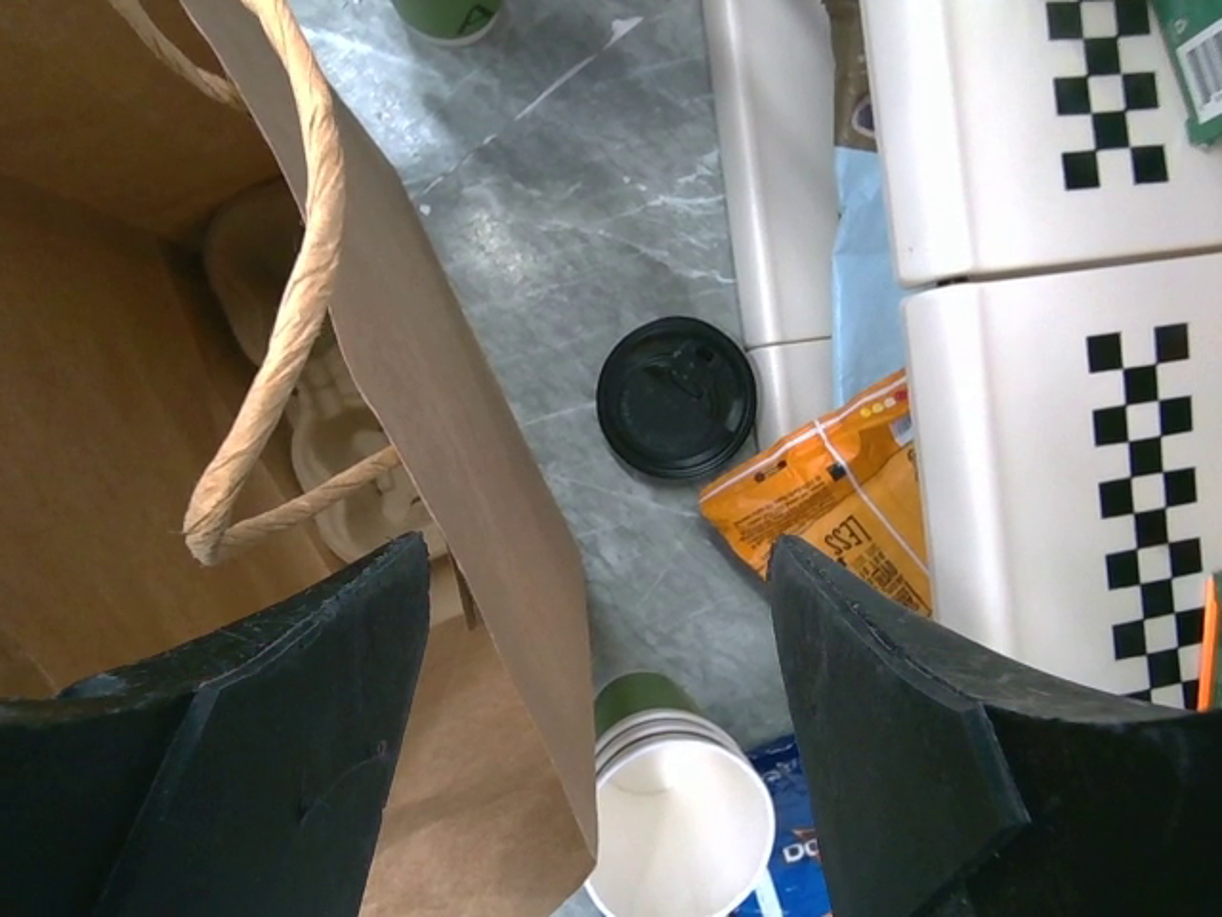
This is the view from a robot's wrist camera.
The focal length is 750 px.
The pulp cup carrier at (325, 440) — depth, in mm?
410 mm
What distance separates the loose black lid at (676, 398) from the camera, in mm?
441 mm
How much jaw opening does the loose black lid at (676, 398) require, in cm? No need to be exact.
9 cm
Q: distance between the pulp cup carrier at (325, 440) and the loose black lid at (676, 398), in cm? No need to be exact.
20 cm
